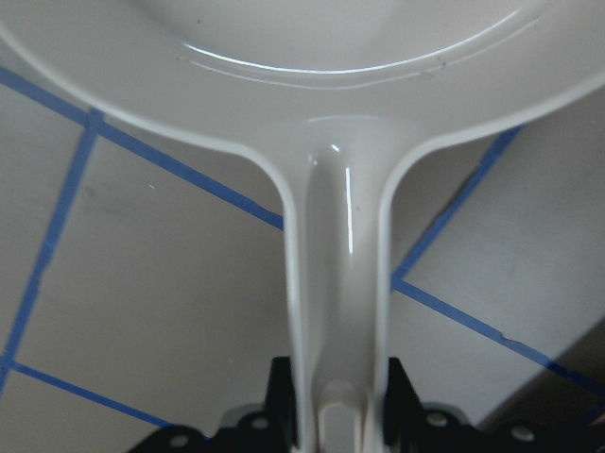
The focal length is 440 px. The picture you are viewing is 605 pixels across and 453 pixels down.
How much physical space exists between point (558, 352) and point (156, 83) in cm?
37.9

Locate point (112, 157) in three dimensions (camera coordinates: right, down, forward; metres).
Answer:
(-0.130, -0.048, 0.297)

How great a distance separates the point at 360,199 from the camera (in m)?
0.134

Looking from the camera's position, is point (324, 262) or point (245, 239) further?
point (245, 239)

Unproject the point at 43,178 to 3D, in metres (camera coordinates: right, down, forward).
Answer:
(-0.181, -0.034, 0.304)

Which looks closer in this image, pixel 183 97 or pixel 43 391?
pixel 183 97

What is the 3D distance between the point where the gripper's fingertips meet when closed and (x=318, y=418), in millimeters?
16

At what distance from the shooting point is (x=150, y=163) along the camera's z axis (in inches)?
11.75

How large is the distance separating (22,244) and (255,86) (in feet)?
0.864

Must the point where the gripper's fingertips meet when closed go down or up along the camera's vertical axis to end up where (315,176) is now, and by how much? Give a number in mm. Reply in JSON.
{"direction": "up", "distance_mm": 73}

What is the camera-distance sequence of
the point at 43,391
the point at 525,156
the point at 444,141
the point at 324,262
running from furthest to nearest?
1. the point at 43,391
2. the point at 525,156
3. the point at 324,262
4. the point at 444,141

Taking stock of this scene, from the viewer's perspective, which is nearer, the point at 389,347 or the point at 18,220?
the point at 18,220

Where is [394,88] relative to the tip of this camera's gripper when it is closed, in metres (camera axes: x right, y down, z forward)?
(0.021, -0.110, 0.002)

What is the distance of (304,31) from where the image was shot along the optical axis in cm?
17.0

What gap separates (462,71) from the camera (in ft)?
0.512

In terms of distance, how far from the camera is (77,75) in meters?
0.123

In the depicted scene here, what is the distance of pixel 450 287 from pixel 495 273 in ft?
0.115

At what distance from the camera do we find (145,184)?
305mm

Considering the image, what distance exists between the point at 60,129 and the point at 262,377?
9.86 inches

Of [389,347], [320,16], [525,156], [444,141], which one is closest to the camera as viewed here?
[444,141]

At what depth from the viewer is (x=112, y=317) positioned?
14.05 inches

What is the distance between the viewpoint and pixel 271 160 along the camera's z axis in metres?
0.131

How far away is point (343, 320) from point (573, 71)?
0.104m

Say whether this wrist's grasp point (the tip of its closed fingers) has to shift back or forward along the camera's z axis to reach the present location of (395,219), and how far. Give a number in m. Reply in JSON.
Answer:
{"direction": "forward", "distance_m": 0.155}

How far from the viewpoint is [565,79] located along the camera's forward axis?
0.411 ft

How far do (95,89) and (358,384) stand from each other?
0.124 m

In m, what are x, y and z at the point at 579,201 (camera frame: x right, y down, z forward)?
(0.194, -0.019, 0.307)
